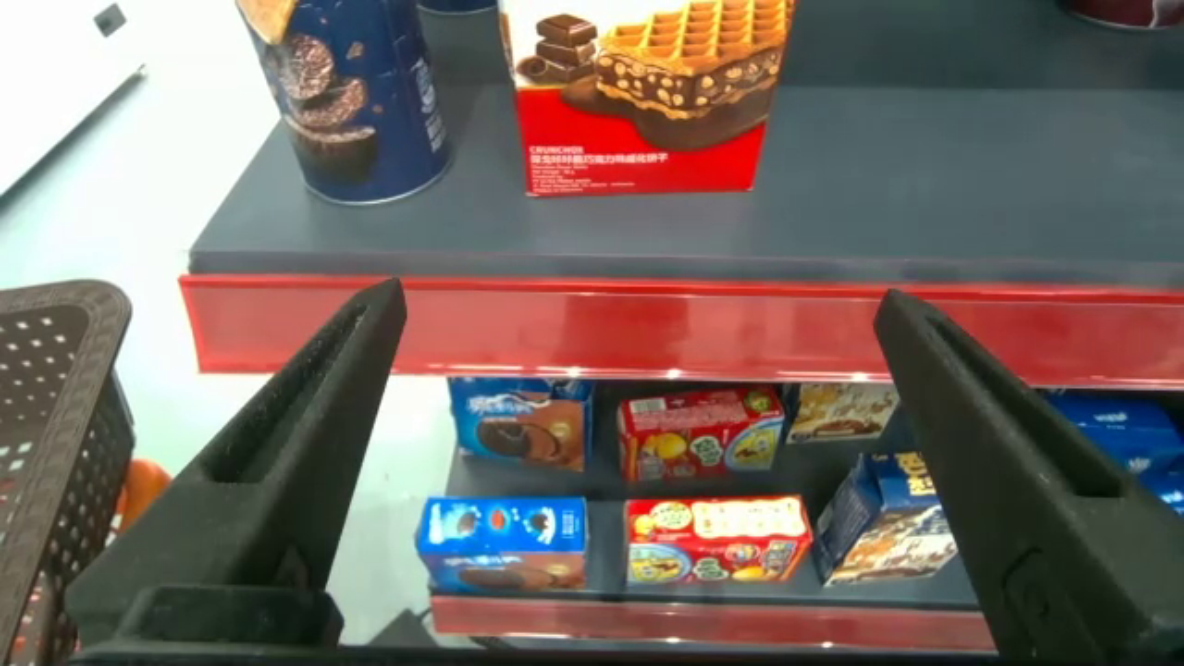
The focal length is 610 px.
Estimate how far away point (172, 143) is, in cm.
202.2
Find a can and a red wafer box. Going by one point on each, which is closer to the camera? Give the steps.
Can: pixel (343, 49), depth ≈ 20.7 cm
Red wafer box: pixel (705, 539), depth ≈ 49.2 cm
Depths: 20.7 < 49.2
Closer to the camera: can
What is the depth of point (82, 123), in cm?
211.1
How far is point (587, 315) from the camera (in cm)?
23.2
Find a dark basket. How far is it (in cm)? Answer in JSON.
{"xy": [63, 320], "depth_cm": 30.2}
